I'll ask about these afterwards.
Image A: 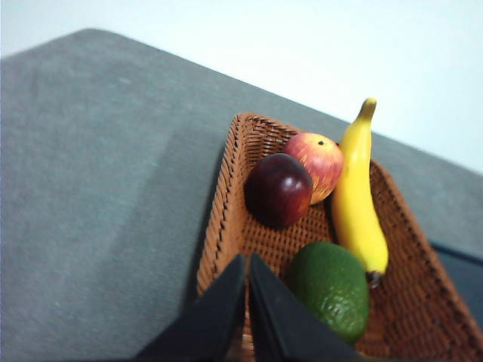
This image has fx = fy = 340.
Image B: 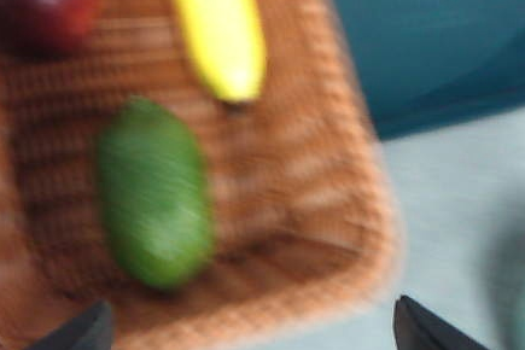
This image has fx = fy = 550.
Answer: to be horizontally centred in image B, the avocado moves right.
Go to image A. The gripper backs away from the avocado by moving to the left.
